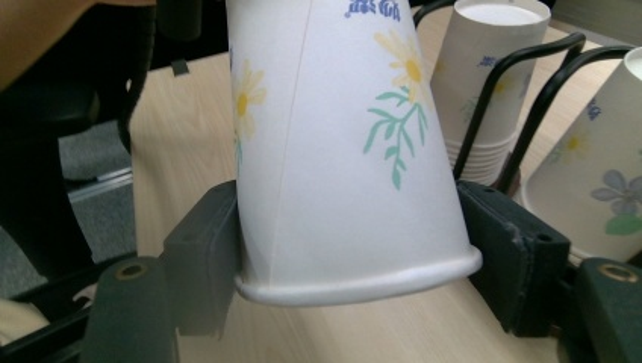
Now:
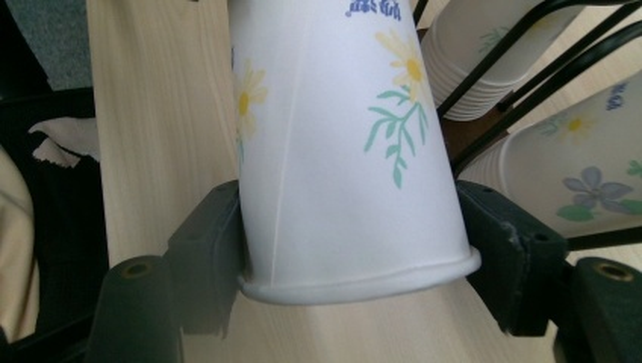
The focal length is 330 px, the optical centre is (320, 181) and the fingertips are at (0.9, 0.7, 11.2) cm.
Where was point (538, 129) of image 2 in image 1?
[544, 163]
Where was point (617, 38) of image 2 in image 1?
[566, 68]
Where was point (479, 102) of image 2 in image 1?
[484, 166]
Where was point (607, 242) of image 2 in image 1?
out of view
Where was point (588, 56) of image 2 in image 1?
[549, 88]
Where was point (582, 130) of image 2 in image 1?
[581, 145]
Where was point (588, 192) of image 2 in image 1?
[621, 197]
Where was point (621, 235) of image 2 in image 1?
out of view
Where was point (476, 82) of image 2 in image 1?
[471, 147]
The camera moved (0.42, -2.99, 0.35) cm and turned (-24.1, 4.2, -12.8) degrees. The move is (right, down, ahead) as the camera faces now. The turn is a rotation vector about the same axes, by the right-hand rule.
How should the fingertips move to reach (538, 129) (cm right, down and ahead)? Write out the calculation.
In image 1: (544, 163)
Lens distortion: small
Without the rotation = (544, 163) rotated by (24.1, -4.2, 12.8) degrees = (541, 70)
Shift in y = 70 − 129 = -59 px
Pixels from centre = 70 − 181 = -111 px
Depth = (focal length × move down − pixels from centre × move ahead) / shift = (330 × (-2.99) − (-111) × 0.35) / (-59) = (-986.7 − (-38.85)) / (-59) = -947.85 / (-59) = 16.1 cm
Right of the camera = (x − centre x) × depth / focal length = (538 − 320) × 16.1 / 330 = 10.6 cm
Down from the camera = (y − centre y) × depth / focal length = (129 − 181) × 16.1 / 330 = -2.5 cm
From the fingertips = (right, down, depth) − fingertips = (10.6, -2.5, 16.1) − (0.9, 0.7, 11.2) = (9.7, -3.2, 4.9) cm
Between the fingers? no
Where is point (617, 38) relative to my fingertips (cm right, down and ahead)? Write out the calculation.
In image 1: (566, 68)
Lens distortion: small
Without the rotation = (566, 68) rotated by (24.1, -4.2, 12.8) degrees = (619, -37)
Shift in y = -37 − 38 = -75 px
Pixels from centre = -37 − 181 = -218 px
Depth = (focal length × move down − pixels from centre × move ahead) / shift = (330 × (-2.99) − (-218) × 0.35) / (-75) = (-986.7 − (-76.3)) / (-75) = -910.4 / (-75) = 12.1 cm
Right of the camera = (x − centre x) × depth / focal length = (617 − 320) × 12.1 / 330 = 10.9 cm
Down from the camera = (y − centre y) × depth / focal length = (38 − 181) × 12.1 / 330 = -5.2 cm
From the fingertips = (right, down, depth) − fingertips = (10.9, -5.2, 12.1) − (0.9, 0.7, 11.2) = (10.0, -5.9, 0.9) cm
Between the fingers? no
